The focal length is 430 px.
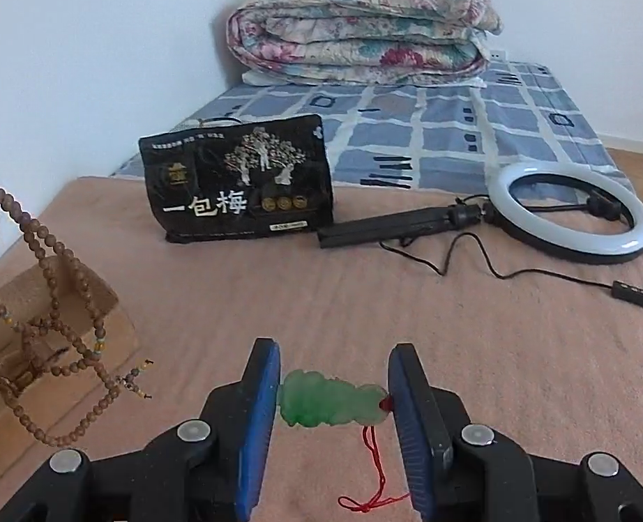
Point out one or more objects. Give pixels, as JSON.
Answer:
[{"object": "wooden bead necklace", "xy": [40, 313]}, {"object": "green jade pendant", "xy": [329, 397]}]

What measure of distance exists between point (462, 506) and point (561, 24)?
1.679 metres

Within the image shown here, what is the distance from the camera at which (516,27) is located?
127.6cm

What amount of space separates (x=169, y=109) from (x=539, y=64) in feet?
4.221

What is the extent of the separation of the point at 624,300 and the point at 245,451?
482mm

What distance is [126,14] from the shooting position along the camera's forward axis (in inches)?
29.93

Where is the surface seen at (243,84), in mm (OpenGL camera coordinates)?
(-243, 543, -1237)

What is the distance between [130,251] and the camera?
0.556 m

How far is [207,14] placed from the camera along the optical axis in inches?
41.23

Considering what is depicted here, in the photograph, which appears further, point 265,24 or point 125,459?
point 265,24

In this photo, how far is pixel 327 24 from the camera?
1.037 meters

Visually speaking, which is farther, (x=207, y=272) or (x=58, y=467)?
(x=207, y=272)

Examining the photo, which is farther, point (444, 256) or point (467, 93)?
point (467, 93)

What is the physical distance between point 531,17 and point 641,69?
500 millimetres

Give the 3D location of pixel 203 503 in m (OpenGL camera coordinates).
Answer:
(-0.021, -0.044, -0.067)

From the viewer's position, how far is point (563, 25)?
3.959ft

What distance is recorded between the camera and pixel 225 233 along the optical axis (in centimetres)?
55.6

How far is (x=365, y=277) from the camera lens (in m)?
0.481
